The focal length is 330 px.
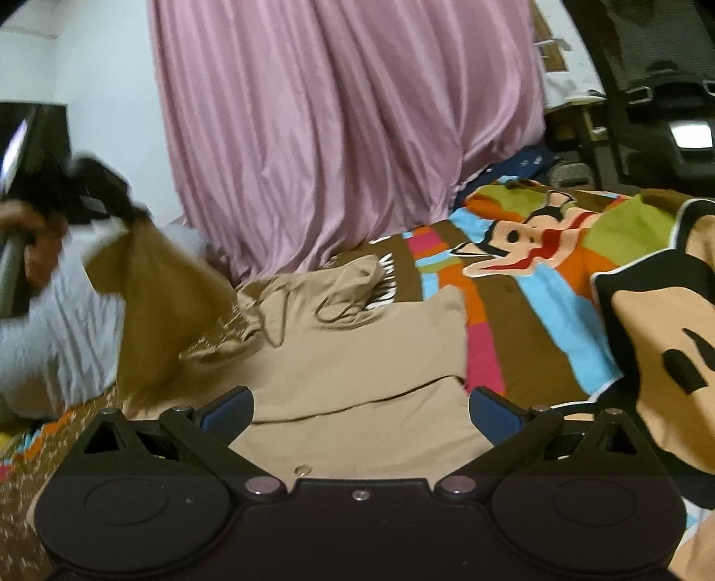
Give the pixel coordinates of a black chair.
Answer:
[657,90]

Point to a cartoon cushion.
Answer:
(662, 349)

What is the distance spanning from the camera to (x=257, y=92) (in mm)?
1010

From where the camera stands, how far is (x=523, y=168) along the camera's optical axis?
40.93 inches

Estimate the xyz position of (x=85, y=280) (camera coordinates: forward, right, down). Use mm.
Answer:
(706, -780, -77)

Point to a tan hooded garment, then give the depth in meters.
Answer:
(358, 358), 0.435 meters

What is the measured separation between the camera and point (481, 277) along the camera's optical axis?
553 mm

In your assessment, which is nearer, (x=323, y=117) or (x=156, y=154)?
(x=323, y=117)

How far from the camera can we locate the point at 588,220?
1.489ft

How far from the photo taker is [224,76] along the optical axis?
104.7cm

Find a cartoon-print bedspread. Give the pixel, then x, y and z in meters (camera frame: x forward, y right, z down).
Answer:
[536,286], at (0.441, 0.256, -0.031)

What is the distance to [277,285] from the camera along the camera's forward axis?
2.160 feet

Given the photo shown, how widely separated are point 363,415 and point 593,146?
1219 millimetres

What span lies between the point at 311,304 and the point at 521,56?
4.704 feet

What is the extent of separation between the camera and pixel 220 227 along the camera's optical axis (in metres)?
1.300

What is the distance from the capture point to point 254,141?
1.025 meters

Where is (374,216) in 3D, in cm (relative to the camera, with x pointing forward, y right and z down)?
(125.6, 5.1, -35.5)

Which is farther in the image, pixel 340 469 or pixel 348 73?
pixel 348 73

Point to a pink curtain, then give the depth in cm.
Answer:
(340, 134), 109.6 cm

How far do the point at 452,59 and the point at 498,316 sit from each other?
1.220 m

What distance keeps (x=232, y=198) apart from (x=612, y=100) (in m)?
1.348

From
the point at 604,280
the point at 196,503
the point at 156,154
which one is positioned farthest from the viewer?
the point at 156,154
